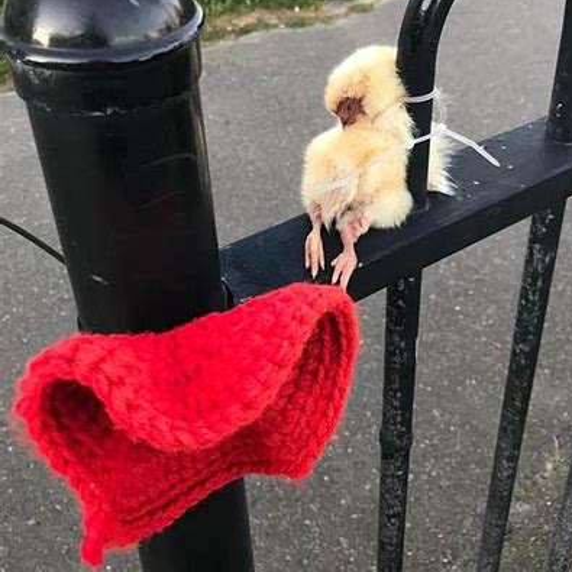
Report the depth value at the red knit scarf. 71.3 centimeters or so.
